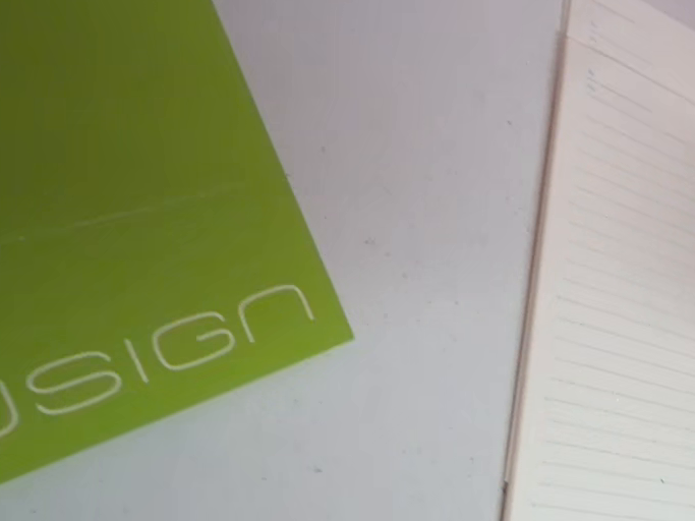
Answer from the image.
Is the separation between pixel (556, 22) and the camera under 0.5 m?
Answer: yes
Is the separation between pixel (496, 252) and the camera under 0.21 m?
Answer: no
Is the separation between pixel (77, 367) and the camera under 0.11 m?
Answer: no
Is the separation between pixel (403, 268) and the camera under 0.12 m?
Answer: no
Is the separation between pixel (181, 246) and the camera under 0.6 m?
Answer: yes
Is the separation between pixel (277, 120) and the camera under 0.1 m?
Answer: no
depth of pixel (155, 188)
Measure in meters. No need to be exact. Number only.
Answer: 0.23
